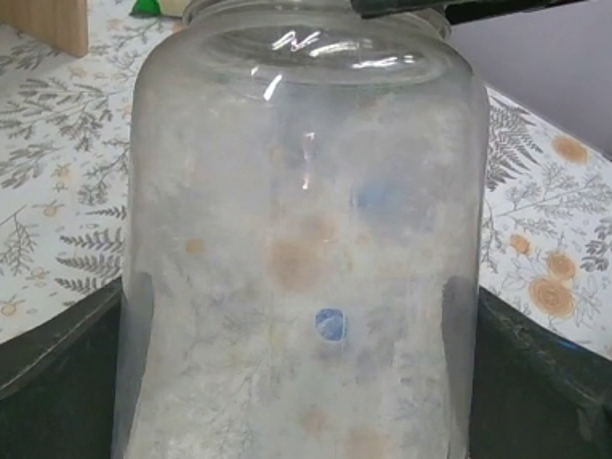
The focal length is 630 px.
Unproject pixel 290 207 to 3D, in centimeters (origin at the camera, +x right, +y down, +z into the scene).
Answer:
(-0.2, -0.4, 9.9)

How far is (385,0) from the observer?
9.5 centimetres

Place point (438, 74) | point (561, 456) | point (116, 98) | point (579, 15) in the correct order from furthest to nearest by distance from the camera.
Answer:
point (579, 15)
point (116, 98)
point (438, 74)
point (561, 456)

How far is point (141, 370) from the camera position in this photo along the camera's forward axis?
0.11 meters

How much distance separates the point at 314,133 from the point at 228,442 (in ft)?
0.17

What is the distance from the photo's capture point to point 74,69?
578mm

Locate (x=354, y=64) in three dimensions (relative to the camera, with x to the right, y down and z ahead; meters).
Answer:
(0.008, -0.026, 0.100)

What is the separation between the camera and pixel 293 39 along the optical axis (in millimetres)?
101

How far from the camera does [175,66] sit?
105 millimetres

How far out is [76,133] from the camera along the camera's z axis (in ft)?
1.73

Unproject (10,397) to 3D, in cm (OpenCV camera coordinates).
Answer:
(-3.8, 2.2, 8.1)

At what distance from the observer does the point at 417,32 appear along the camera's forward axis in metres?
0.11

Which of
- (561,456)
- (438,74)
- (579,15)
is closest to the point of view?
(561,456)

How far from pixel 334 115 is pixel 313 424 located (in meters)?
0.05

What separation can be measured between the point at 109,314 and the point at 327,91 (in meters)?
0.06

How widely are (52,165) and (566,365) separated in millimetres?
477

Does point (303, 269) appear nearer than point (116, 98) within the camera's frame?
Yes

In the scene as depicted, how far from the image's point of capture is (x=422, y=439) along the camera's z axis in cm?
10.3

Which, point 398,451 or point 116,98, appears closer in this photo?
point 398,451

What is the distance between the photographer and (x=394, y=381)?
101 mm

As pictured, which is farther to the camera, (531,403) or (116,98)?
(116,98)

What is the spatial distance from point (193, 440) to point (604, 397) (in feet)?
0.20

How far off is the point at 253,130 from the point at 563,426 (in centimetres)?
6.2
